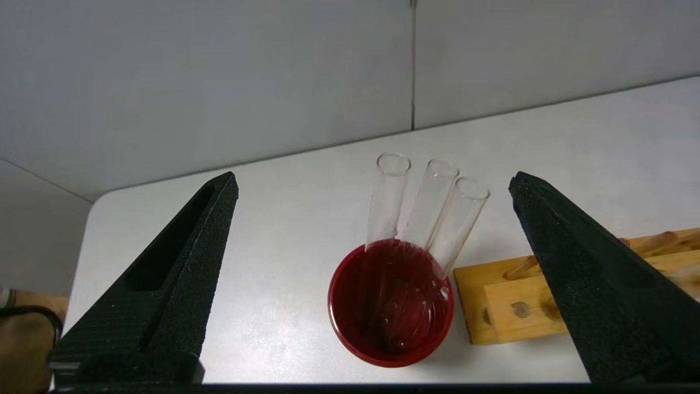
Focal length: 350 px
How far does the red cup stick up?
9.0 centimetres
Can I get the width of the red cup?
8.1 centimetres
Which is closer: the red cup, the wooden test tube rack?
the wooden test tube rack
